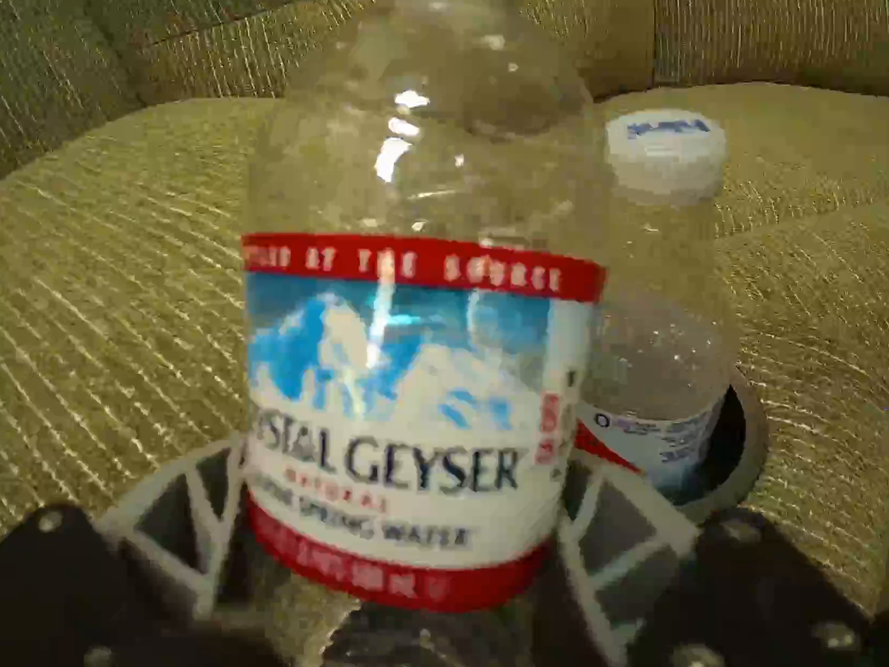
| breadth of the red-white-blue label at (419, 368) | 5.1 cm. |
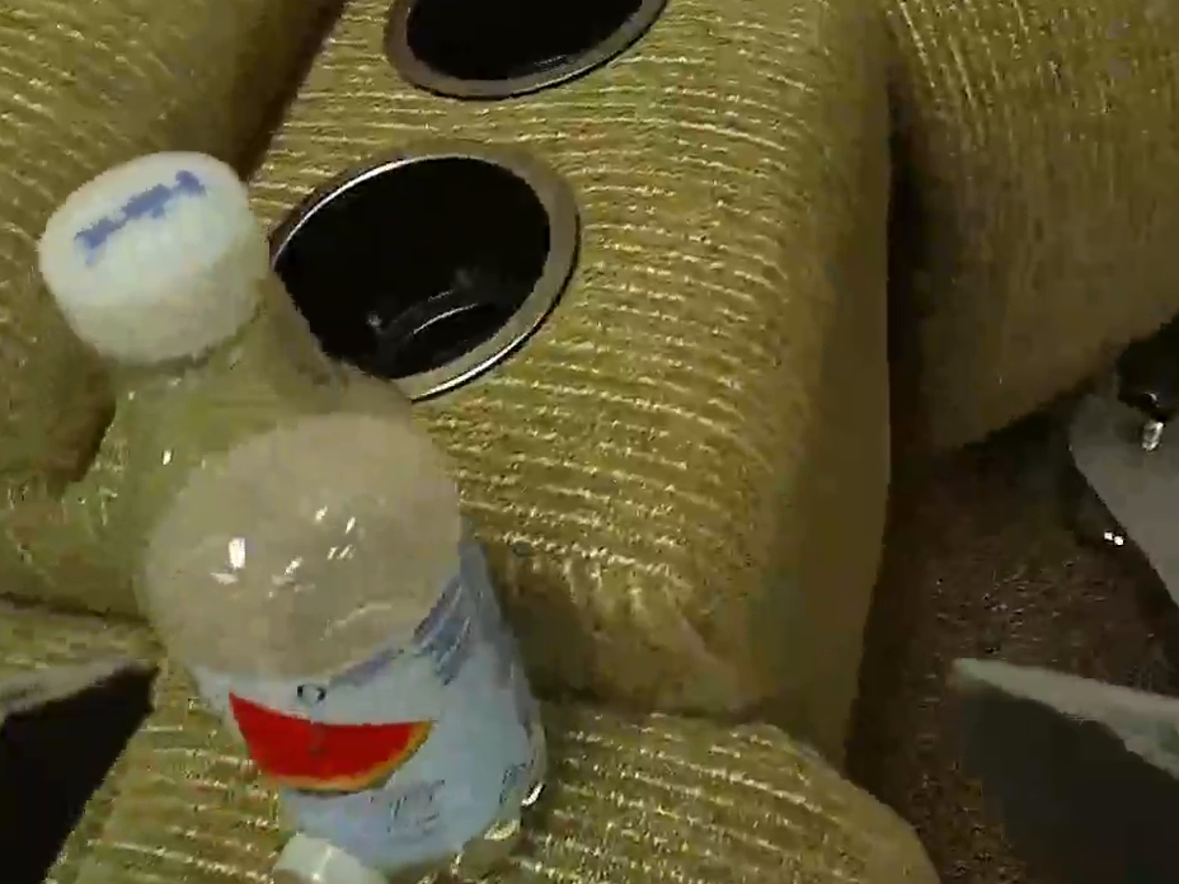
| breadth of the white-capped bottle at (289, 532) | 6.3 cm. |
